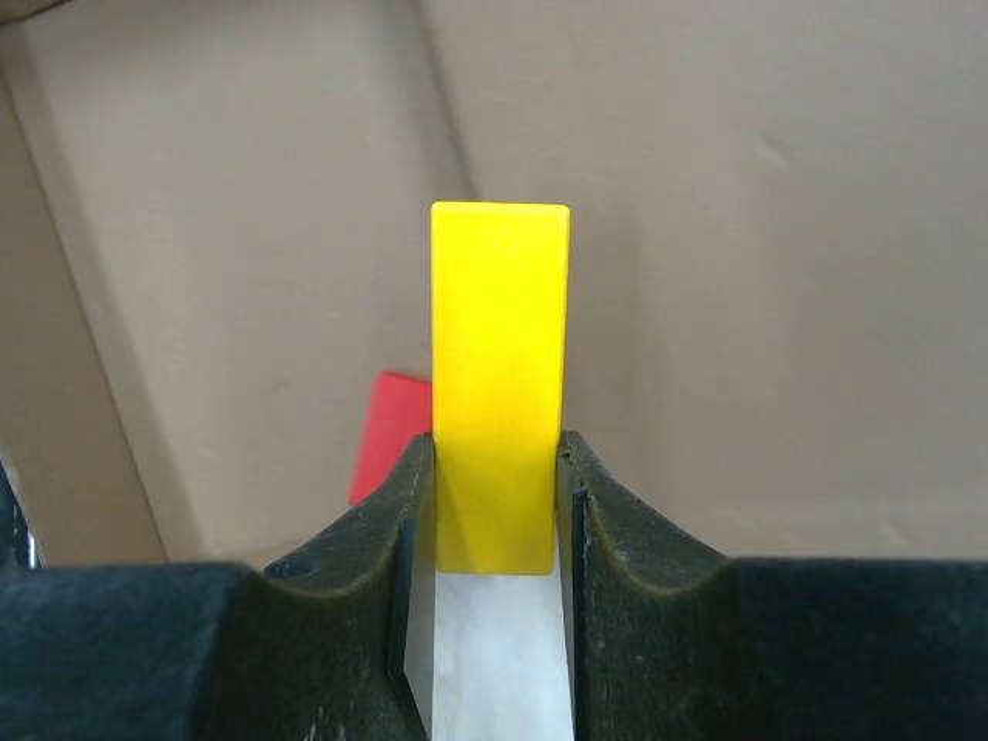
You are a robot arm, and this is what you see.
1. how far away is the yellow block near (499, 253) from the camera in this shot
12.7 centimetres.
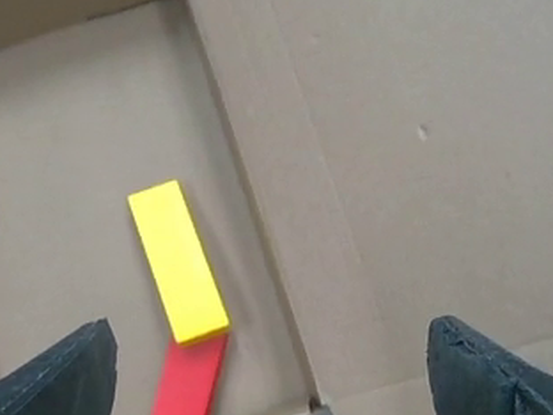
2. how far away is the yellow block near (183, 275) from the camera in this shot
36.1 centimetres.
